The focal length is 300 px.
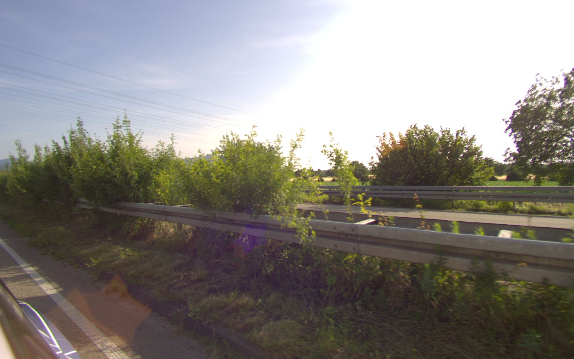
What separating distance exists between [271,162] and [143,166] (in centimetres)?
392

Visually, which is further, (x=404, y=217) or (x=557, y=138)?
(x=557, y=138)

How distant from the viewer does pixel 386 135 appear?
53.4 feet

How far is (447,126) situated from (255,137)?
13478 millimetres

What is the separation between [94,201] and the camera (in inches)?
283

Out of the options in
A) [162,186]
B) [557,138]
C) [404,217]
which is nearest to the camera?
[404,217]

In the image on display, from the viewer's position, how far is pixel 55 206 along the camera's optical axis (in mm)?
11057

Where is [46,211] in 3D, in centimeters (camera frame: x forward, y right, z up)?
(1251, -992, -133)

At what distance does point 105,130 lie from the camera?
7011mm

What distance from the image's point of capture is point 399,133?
16.3m

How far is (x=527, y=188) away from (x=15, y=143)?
22.6 m

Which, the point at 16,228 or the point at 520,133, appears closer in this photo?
the point at 16,228

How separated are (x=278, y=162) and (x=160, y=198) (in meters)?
3.39

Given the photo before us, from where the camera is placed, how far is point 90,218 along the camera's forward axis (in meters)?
9.06

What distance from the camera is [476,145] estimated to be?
14.2 m

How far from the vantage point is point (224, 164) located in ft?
14.0

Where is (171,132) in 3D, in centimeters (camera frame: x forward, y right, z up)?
(729, -272, 109)

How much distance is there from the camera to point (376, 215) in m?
3.62

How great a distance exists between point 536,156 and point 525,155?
1446mm

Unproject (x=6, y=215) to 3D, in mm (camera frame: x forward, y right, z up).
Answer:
(12541, -11622, -1528)

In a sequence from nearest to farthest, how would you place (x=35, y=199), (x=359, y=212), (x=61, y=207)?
(x=359, y=212)
(x=61, y=207)
(x=35, y=199)

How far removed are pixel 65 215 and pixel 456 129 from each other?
1699 cm
